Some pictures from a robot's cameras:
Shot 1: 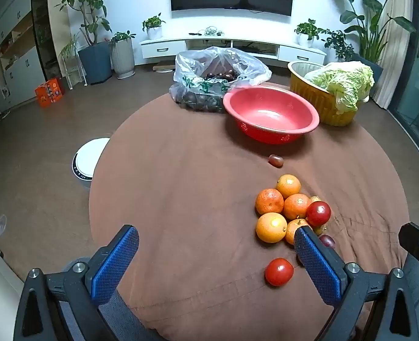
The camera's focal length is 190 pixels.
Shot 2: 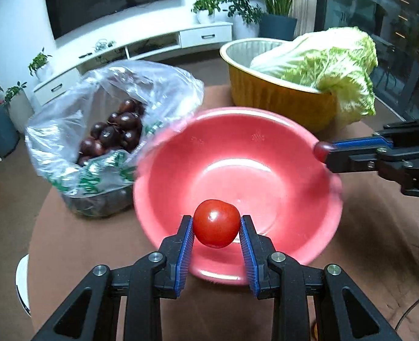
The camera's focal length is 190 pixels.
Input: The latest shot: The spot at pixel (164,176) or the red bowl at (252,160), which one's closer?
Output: the spot at pixel (164,176)
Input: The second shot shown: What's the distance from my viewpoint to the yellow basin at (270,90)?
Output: 22.4 centimeters
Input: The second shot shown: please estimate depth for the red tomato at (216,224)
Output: 10.6 centimeters
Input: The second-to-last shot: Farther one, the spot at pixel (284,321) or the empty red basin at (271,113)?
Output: the empty red basin at (271,113)
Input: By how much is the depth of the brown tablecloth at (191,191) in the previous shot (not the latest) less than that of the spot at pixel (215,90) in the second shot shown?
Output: 9.5 centimeters
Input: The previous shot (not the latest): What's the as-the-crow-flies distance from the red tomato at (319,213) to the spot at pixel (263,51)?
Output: 219.6 centimeters
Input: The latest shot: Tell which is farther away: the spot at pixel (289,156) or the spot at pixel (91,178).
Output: the spot at pixel (289,156)
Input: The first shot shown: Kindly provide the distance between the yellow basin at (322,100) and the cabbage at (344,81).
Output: 8.5 centimeters
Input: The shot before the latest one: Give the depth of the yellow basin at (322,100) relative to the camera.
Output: 36.4 centimeters
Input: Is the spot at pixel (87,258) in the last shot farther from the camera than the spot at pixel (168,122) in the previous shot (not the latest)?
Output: no
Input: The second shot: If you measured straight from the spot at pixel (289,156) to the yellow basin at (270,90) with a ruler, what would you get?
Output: 9.0 centimeters
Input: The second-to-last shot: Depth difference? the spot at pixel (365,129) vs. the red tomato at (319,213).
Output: 107.7 centimeters
